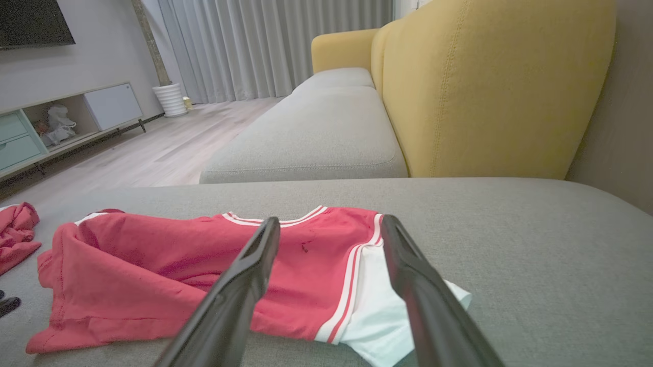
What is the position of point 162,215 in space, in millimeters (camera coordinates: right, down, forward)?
(-258, 19, 392)

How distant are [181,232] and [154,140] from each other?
2594mm

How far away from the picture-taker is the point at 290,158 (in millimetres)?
640

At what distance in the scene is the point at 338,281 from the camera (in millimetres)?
240

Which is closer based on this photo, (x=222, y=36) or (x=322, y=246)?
(x=322, y=246)

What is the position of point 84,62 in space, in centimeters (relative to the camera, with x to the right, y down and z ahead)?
(-231.5, -135.1, 227.8)

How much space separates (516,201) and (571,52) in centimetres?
28.4

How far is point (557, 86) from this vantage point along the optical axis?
41.7cm

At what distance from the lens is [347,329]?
19.1cm

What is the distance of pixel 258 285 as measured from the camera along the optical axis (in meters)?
0.081

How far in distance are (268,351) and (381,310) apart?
0.097 meters

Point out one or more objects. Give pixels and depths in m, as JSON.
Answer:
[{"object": "TV cabinet", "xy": [61, 123], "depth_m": 1.979}, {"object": "garment", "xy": [204, 265], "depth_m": 0.239}]

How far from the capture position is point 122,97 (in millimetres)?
2295

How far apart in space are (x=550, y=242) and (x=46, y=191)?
241.0 centimetres

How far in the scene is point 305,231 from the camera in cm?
26.7

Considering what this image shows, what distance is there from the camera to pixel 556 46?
1.273ft

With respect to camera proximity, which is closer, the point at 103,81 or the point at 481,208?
the point at 481,208

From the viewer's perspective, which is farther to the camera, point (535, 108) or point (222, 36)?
point (222, 36)
